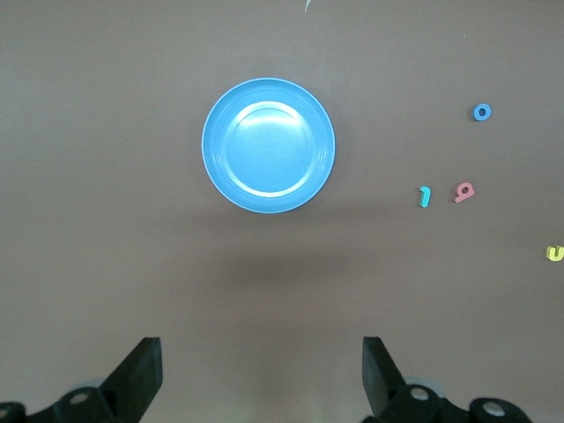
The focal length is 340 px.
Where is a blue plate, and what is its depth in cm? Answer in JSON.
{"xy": [269, 136], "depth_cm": 51.9}
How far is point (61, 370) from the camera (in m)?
0.619
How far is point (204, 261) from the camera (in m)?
0.570
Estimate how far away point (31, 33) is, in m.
0.494
